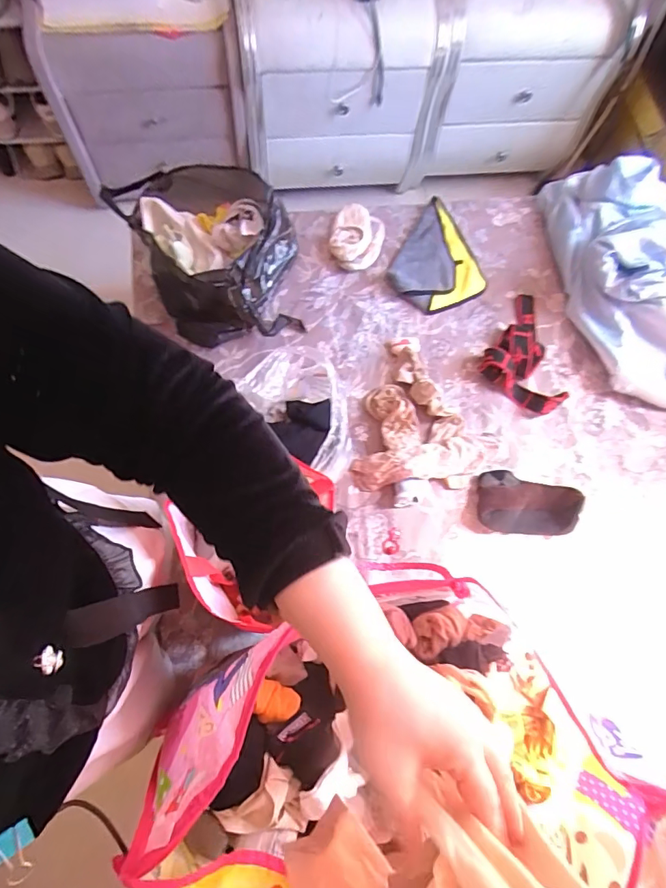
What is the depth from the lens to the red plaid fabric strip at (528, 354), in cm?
97.6
